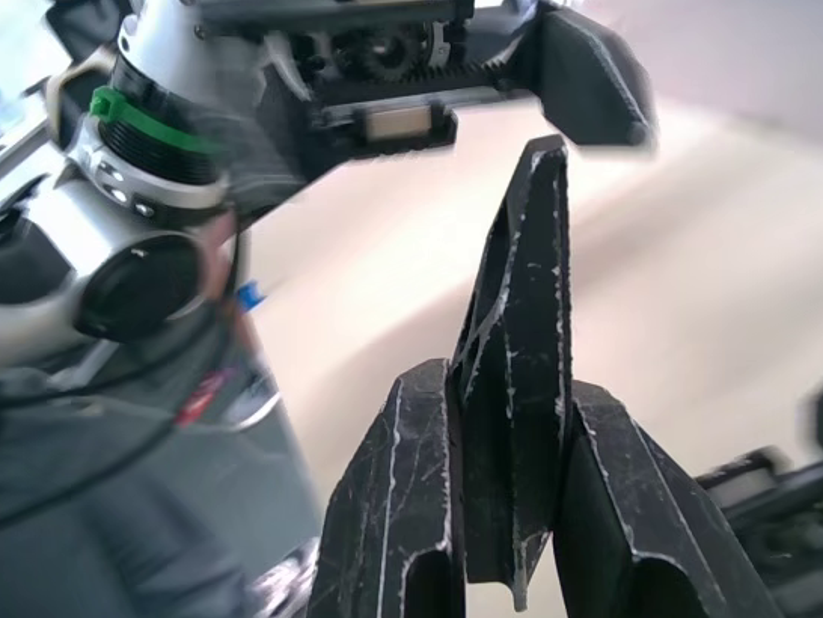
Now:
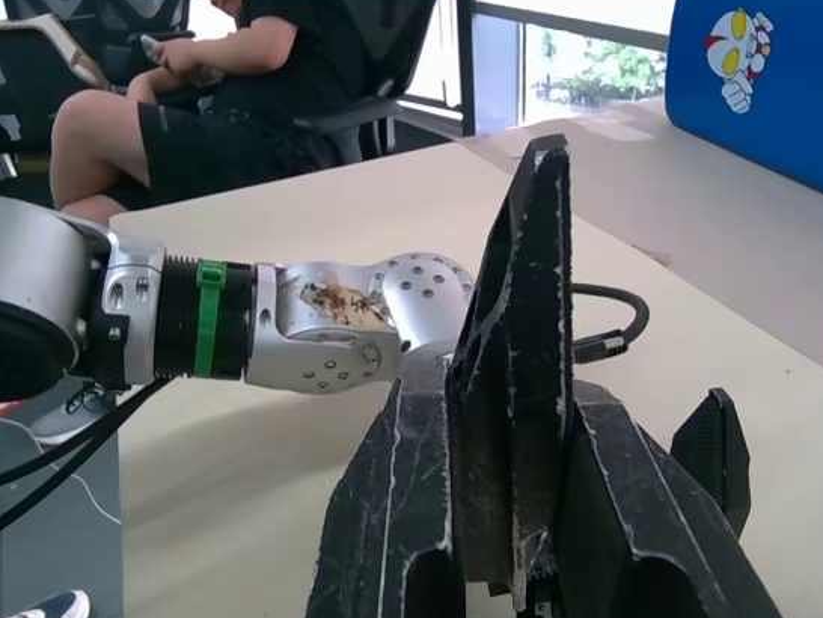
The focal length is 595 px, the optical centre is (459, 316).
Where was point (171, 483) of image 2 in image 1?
hidden
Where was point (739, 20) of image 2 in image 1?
out of view
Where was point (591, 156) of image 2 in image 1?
[660, 19]
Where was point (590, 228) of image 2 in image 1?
[678, 114]
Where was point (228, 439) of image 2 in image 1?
hidden
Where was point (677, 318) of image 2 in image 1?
[798, 199]
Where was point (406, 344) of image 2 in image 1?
hidden
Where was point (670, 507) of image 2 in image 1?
on the gripper
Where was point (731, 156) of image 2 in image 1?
out of view
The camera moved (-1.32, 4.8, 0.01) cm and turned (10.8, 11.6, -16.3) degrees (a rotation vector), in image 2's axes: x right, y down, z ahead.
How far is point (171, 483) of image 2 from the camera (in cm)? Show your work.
In image 1: hidden, so can't triangulate
Depth by eye ≈ 30.7 cm
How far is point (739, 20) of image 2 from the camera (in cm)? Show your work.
In image 1: out of view, so can't triangulate
Depth by eye ≈ 58.0 cm
